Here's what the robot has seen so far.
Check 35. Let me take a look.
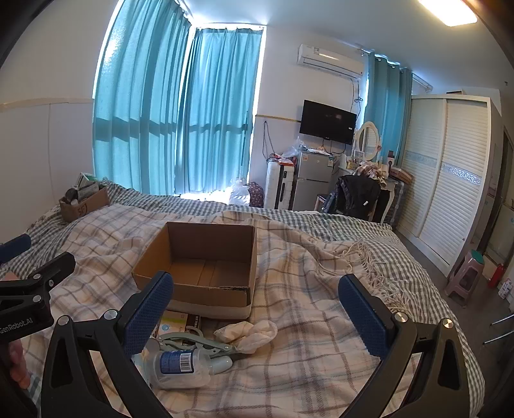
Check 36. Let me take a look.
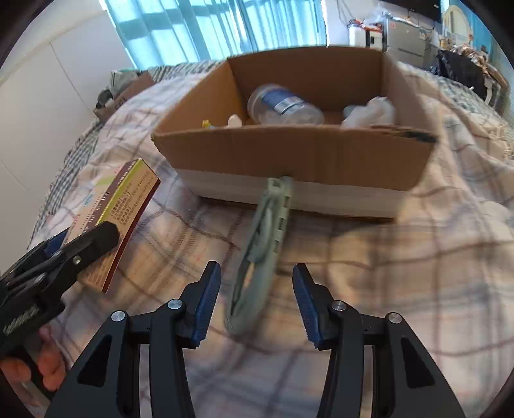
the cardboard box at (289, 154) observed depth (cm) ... 11
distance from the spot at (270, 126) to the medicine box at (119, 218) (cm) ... 12
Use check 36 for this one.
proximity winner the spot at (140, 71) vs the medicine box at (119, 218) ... medicine box at (119, 218)
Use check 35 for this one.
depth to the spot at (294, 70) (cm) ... 194
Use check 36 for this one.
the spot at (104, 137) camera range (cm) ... 32
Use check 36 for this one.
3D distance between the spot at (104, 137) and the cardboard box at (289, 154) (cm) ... 44
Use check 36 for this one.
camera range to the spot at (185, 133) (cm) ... 12
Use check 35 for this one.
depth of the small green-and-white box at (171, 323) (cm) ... 30
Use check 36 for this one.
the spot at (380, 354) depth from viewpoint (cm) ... 5
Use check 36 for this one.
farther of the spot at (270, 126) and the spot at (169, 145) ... spot at (169, 145)
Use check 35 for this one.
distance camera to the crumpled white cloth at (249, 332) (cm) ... 28
